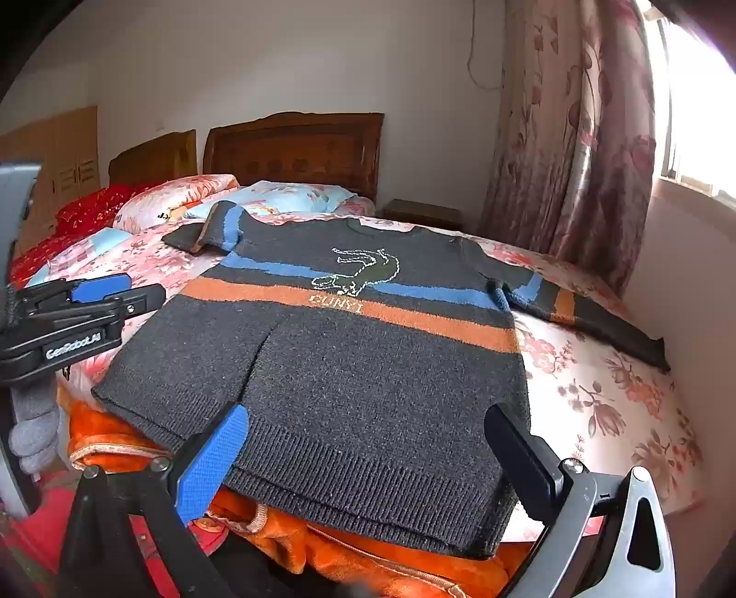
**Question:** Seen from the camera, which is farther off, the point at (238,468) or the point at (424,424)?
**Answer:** the point at (424,424)

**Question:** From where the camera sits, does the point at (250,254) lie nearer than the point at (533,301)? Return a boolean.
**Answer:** false

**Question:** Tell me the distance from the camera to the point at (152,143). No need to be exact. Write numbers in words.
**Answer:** one hundred eighty-nine centimetres

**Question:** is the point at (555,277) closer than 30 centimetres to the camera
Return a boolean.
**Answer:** false

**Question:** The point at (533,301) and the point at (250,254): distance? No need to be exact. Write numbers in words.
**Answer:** forty-four centimetres

